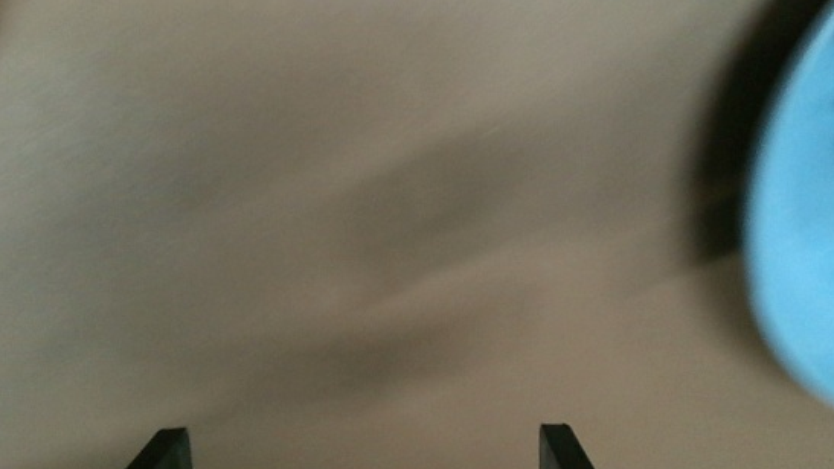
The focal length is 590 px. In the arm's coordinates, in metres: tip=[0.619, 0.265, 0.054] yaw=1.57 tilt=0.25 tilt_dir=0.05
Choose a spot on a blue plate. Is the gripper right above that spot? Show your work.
Blue plate: at (817, 210)
Where the gripper would land: (372, 327)
Gap right in the image ≈ 0.155 m
Gap up in the image ≈ 0.043 m
Image right, in the arm's axes = (cos(yaw), sin(yaw)) = (cos(1.57), sin(1.57)) = (0.001, 1.000)
Image up, in the arm's axes = (-sin(yaw), cos(yaw)) = (-1.000, 0.001)
Move = gap right × image right + gap up × image up = 0.155 × (0.001, 1.000) + 0.043 × (-1.000, 0.001) = (-0.043, 0.155) m
Target = tip + move = (0.619, 0.265) + (-0.043, 0.155) = (0.576, 0.420) m
Distance to move = √((-0.043)² + 0.155²) = 0.161 m
Lined up (within 0.02 m)? 0.161 ≥ 0.02, so no
